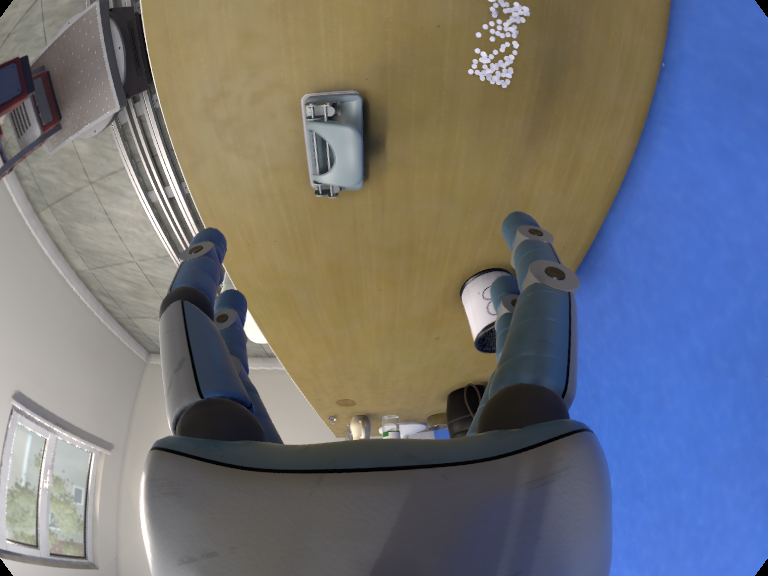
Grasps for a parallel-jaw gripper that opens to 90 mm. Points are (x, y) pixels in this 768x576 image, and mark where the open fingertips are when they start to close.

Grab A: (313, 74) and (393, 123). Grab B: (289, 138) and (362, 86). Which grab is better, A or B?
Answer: B

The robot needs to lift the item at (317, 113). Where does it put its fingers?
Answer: [[304, 149], [374, 141]]

